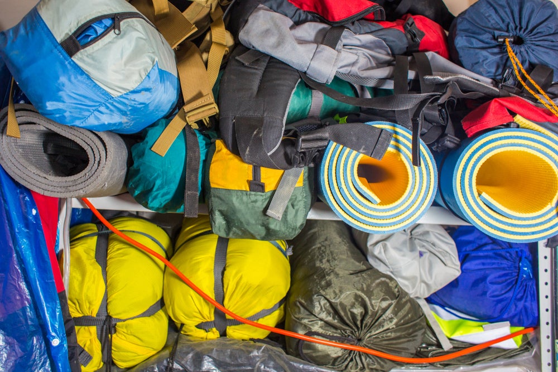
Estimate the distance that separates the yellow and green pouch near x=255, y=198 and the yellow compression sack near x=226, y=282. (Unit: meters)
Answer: Approx. 0.210 m
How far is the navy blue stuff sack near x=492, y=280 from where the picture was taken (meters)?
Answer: Approx. 0.943 m
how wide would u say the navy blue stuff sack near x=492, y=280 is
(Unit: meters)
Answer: Approx. 0.203 m
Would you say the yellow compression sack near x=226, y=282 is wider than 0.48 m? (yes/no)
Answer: No
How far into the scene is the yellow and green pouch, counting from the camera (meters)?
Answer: Approx. 0.723 m
